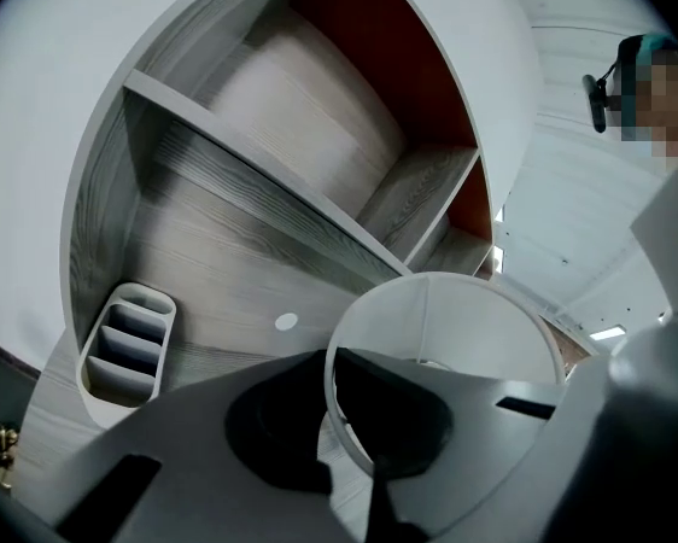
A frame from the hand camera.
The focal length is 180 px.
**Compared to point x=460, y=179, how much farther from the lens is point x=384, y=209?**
3.0 in

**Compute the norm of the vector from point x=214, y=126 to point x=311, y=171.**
7.2 in

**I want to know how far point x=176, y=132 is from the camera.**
5.0 in

